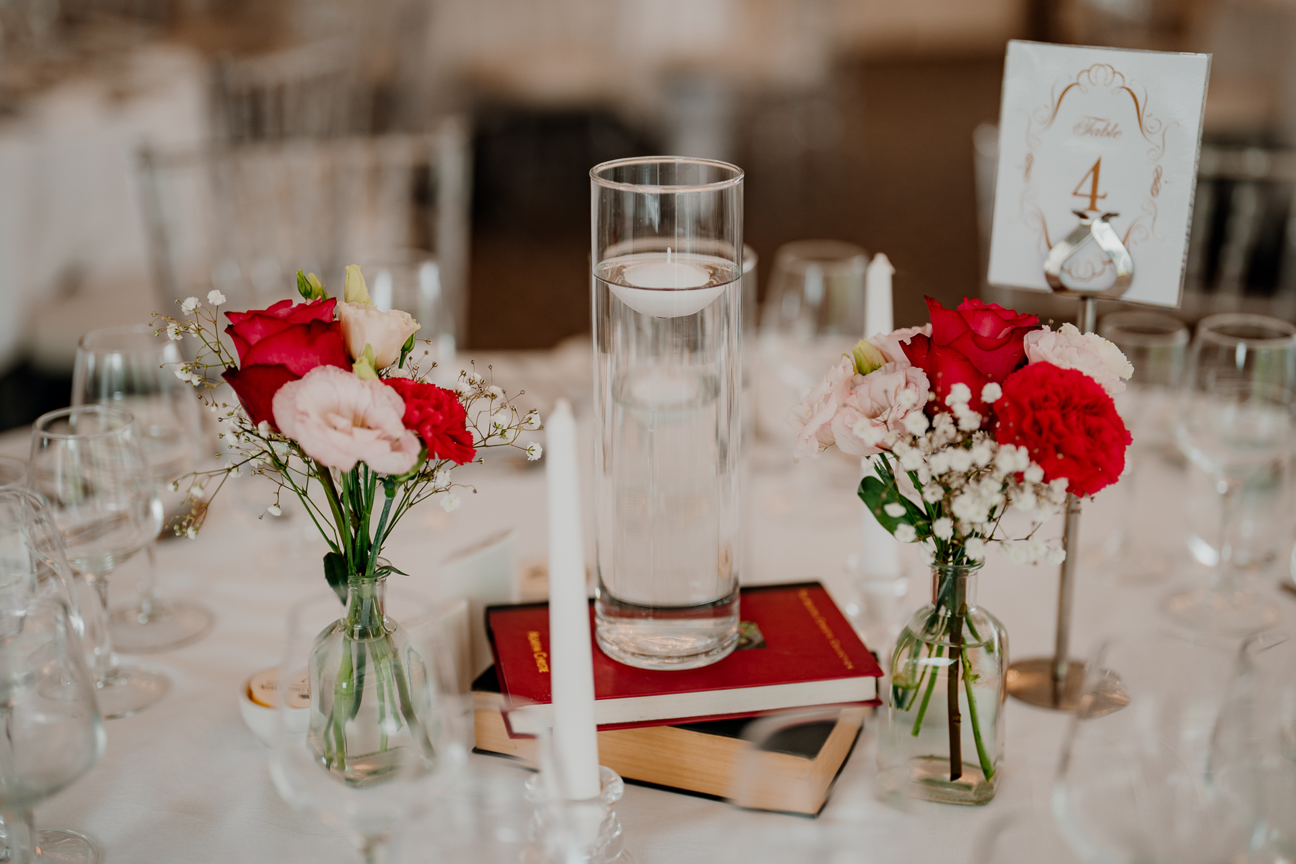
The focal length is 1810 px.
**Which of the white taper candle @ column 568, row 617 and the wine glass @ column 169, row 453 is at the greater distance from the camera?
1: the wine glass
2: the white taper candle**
1

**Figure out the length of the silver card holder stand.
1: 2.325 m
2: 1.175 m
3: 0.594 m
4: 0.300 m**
4

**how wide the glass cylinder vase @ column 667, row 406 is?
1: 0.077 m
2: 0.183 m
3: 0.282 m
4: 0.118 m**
1

